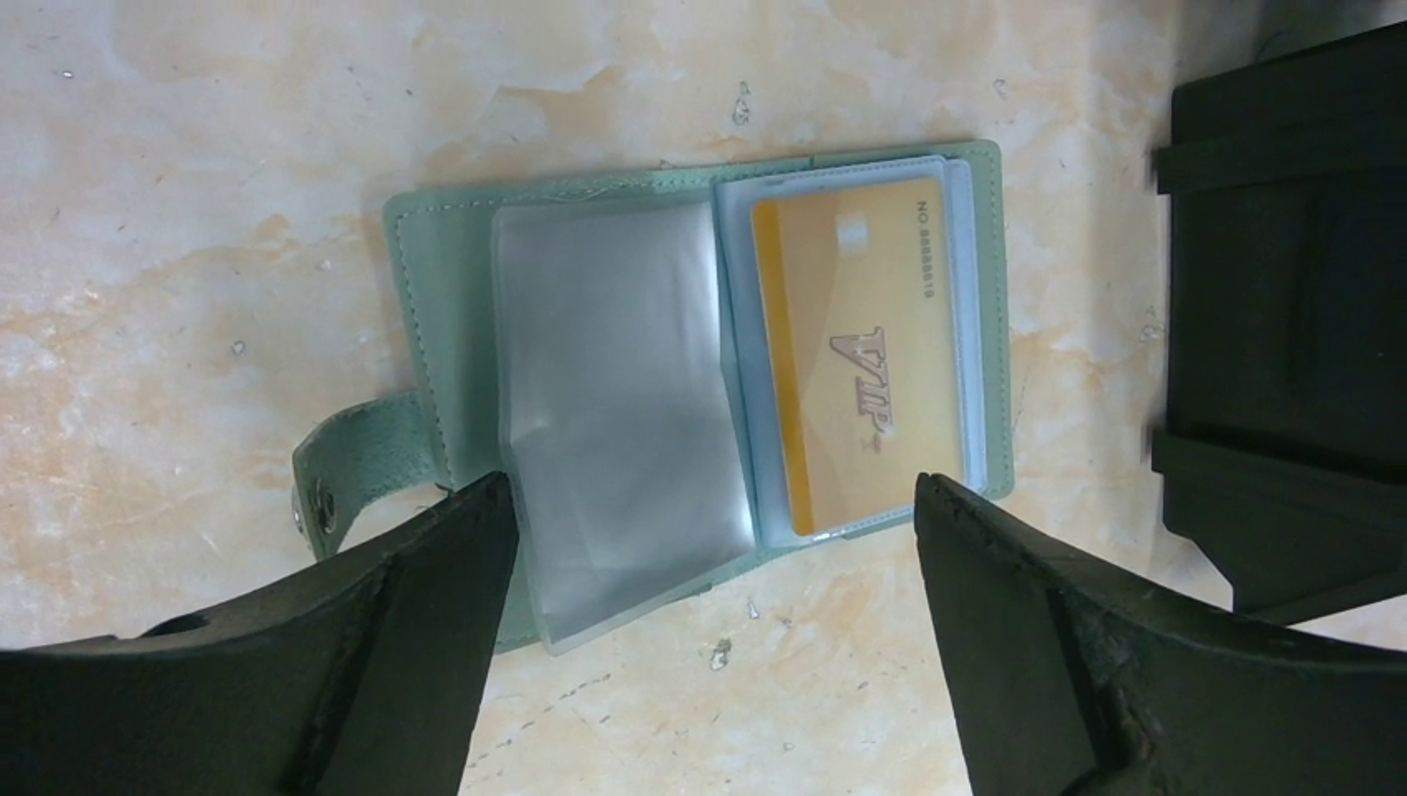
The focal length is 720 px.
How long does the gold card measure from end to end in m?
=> I make the gold card about 0.085 meters.
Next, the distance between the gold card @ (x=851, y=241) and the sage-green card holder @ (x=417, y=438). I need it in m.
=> Straight line: 0.114 meters.
